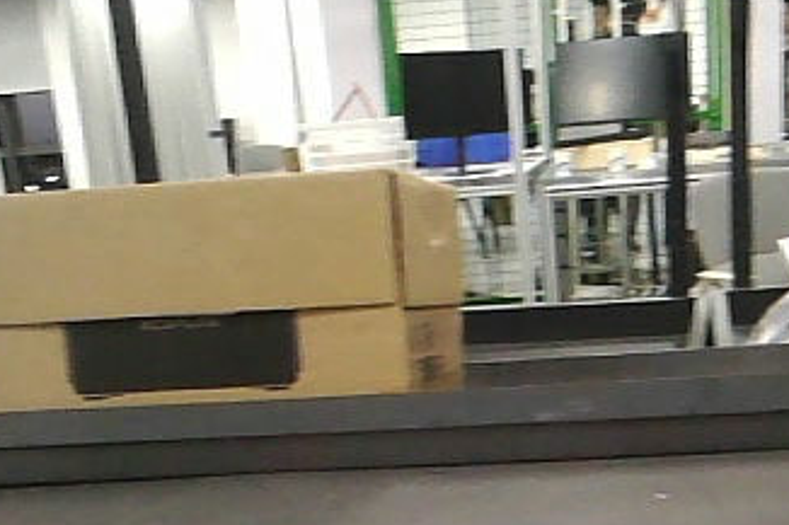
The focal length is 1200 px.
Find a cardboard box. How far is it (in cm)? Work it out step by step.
Pixel: (272, 284)
Endpoints: (200, 181), (214, 401)
Apparent size = √((214 − 200)² + (401 − 181)²) = 220 px
True size ≈ 21.0 cm
Distance from the camera = focal length × true size ÷ apparent size = 1200 × 21.0 ÷ 220 = 114.5 cm
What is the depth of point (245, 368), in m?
1.16
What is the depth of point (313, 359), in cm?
115.4
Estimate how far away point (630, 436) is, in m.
1.11
